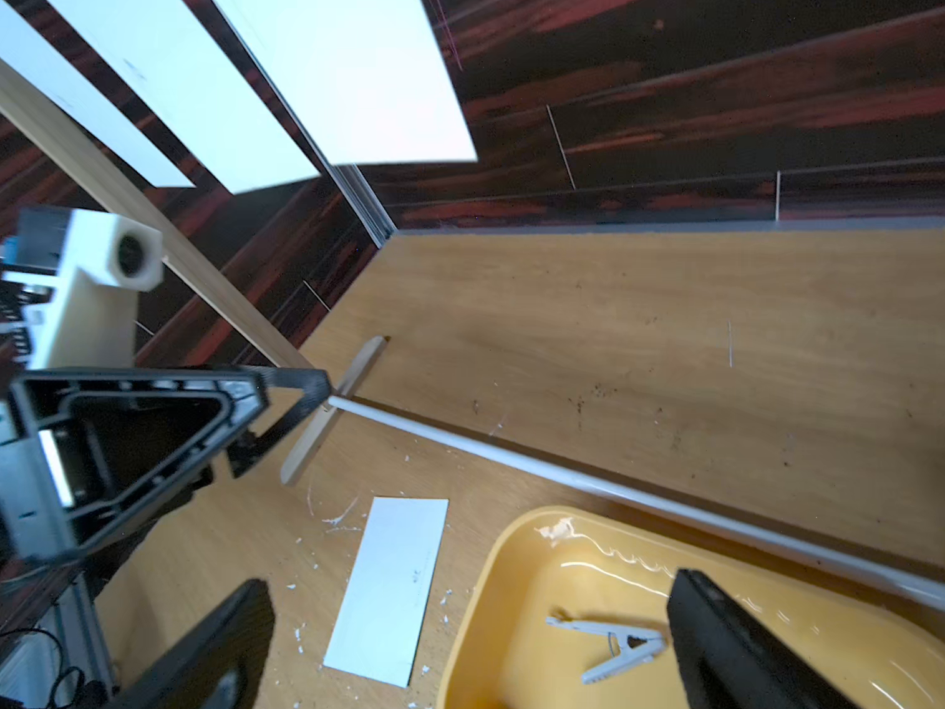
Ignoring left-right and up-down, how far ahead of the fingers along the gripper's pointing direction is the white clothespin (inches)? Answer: Approx. 4.2 inches.
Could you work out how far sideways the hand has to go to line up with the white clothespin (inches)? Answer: 4.5 inches to the right or so.
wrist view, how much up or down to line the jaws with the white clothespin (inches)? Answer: Moving 7.4 inches down aligns it.
